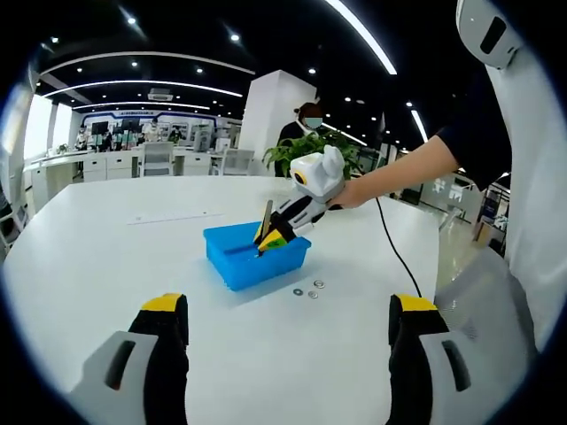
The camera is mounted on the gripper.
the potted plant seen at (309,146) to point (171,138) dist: 586.8 cm.
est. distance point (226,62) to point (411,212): 419.2 cm.
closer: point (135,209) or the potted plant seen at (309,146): Point (135,209).
